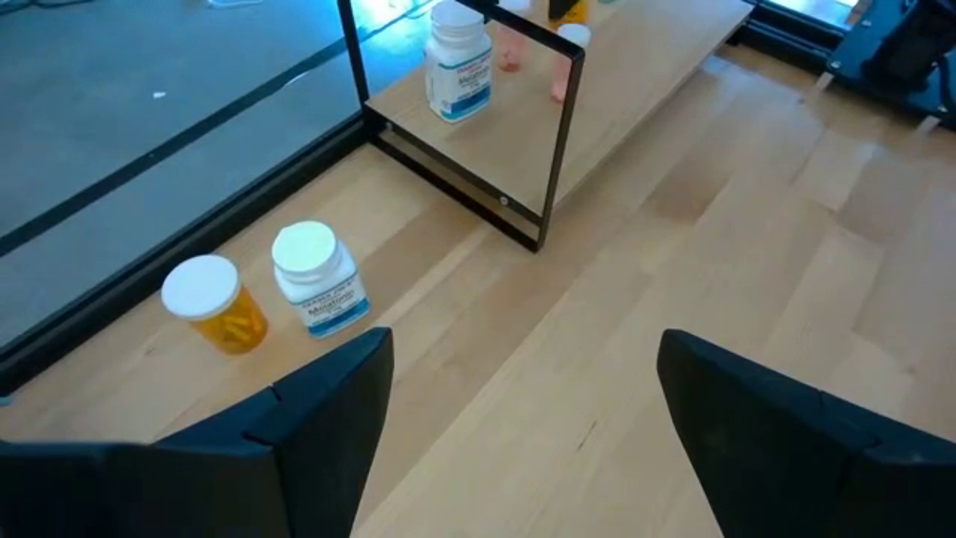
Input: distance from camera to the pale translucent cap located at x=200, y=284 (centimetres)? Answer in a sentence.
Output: The depth of the pale translucent cap located at x=200, y=284 is 29.8 cm.
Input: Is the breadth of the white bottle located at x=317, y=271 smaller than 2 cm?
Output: no
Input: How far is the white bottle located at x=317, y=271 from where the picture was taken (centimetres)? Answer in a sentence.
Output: The white bottle located at x=317, y=271 lies at roughly 29.3 cm from the camera.
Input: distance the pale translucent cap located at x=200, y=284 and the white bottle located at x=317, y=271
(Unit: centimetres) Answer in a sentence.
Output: The vector from the pale translucent cap located at x=200, y=284 to the white bottle located at x=317, y=271 has a length of 7.5 cm.
